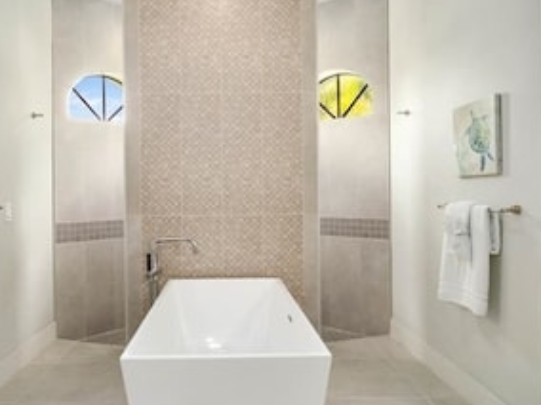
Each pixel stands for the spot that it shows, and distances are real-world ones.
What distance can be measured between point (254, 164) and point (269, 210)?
1.16ft

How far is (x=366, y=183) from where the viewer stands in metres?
4.56

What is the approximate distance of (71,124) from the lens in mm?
4208

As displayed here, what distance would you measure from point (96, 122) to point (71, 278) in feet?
4.52

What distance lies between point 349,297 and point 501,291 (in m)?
2.04

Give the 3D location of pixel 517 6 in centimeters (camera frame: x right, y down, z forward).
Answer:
(116, -93, 253)

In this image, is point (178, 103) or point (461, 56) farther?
point (178, 103)

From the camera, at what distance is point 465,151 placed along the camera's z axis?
2.95m

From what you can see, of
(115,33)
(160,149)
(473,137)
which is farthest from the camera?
(115,33)

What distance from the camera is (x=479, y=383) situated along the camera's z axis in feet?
9.69

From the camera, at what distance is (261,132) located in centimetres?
372

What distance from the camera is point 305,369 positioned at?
1.99 meters

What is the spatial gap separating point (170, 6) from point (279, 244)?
1904 mm

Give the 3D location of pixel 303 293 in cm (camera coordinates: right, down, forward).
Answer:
(22, 67, 374)

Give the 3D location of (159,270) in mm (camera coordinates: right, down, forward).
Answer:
(-807, 488, 3560)

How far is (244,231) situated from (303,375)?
182cm

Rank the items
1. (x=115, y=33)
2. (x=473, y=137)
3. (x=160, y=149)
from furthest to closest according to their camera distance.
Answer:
(x=115, y=33), (x=160, y=149), (x=473, y=137)

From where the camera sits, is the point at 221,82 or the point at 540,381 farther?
the point at 221,82

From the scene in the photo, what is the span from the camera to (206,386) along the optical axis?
1.95 m

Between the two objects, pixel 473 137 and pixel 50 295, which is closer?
pixel 473 137

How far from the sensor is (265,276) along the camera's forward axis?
12.2 ft

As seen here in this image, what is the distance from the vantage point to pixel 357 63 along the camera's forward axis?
4.64 meters

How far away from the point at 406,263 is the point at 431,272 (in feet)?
1.55
